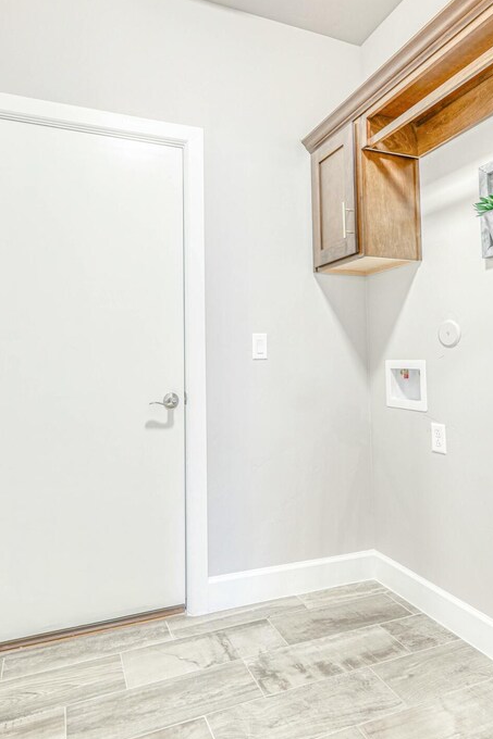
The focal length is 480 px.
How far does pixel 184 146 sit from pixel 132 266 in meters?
0.62

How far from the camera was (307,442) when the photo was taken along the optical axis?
237cm

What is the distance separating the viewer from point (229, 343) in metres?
2.22

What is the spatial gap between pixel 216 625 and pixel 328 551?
0.66 m

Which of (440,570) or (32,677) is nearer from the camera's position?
(32,677)

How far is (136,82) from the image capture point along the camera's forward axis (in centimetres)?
204

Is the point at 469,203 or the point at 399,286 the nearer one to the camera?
the point at 469,203

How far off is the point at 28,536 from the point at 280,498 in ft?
3.62

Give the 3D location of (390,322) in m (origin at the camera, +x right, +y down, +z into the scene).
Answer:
(0.70, -0.24, 2.34)

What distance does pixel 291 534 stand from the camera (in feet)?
7.70

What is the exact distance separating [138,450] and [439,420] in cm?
129

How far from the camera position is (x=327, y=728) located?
4.91ft

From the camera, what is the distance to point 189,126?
213 cm

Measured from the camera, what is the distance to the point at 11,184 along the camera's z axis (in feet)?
6.08

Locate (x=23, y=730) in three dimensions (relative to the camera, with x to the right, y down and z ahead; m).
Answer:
(-0.67, 1.09, 1.49)

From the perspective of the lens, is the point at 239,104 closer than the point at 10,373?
No

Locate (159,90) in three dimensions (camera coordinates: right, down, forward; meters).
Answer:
(-0.40, -1.27, 2.09)

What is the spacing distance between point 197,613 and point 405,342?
1.53 meters

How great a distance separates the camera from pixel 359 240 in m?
2.05

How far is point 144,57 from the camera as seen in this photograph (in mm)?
2060

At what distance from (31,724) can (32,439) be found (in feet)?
3.01
